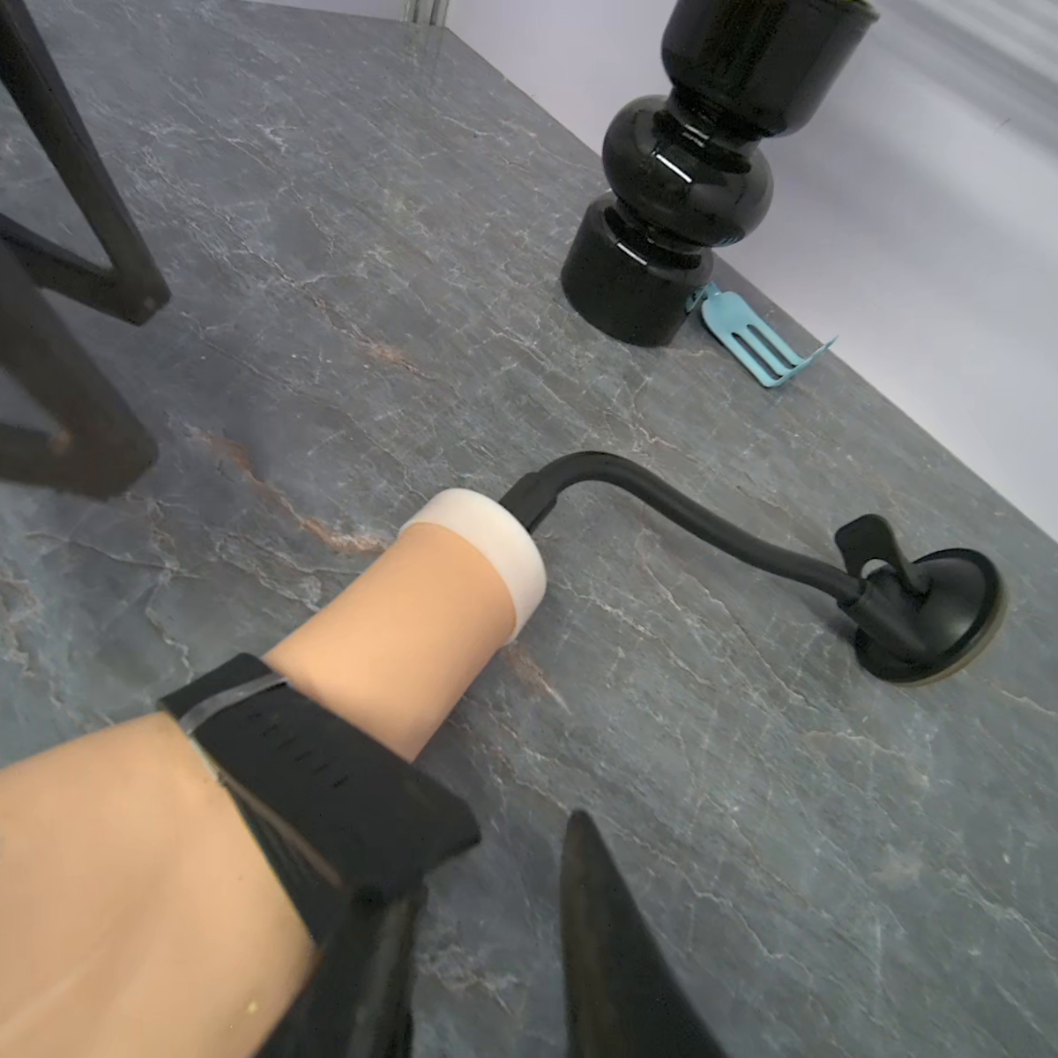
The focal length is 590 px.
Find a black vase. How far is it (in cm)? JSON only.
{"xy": [755, 56], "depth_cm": 28.1}
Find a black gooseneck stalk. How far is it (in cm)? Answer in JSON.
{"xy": [925, 607], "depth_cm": 26.2}
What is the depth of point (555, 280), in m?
0.403
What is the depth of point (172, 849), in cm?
12.1
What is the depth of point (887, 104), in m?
0.421
